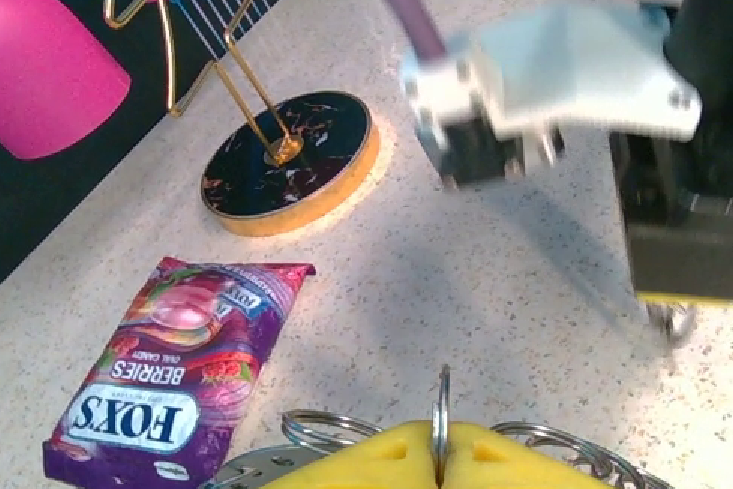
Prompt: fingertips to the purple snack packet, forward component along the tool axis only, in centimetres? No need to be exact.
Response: 20

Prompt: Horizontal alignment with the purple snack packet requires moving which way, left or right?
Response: left

